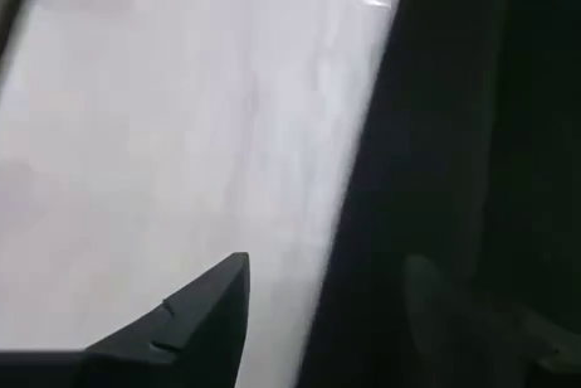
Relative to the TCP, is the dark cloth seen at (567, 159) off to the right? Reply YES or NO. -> YES.
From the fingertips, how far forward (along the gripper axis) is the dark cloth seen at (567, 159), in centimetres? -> 8.8cm.
